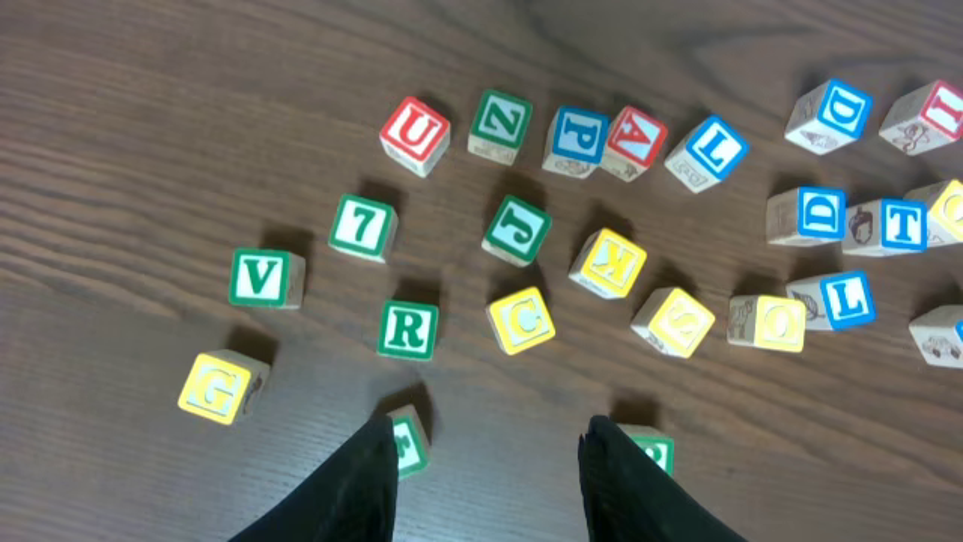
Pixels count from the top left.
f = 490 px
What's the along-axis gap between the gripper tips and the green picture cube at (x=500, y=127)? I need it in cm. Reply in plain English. The remaining forward travel before the fingers are even with the green picture cube at (x=500, y=127) is 21.7 centimeters.
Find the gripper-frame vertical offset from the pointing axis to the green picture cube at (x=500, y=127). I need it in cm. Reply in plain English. In the tool frame, the vertical correction needed to align with the green picture cube at (x=500, y=127) is 2.3 centimeters up.
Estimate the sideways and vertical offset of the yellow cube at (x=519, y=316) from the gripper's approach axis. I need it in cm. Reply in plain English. The sideways and vertical offset from the gripper's axis to the yellow cube at (x=519, y=316) is 2.0 centimeters right and 6.9 centimeters down.
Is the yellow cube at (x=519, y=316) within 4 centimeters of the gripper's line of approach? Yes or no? no
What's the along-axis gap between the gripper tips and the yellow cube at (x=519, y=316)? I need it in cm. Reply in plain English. Ignoring sideways offset, the yellow cube at (x=519, y=316) is ahead of the fingertips along the gripper's axis by 16.1 centimeters.
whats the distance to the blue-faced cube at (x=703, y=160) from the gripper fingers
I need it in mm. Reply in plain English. Straight-line range from the fingertips to the blue-faced cube at (x=703, y=160): 252 millimeters.
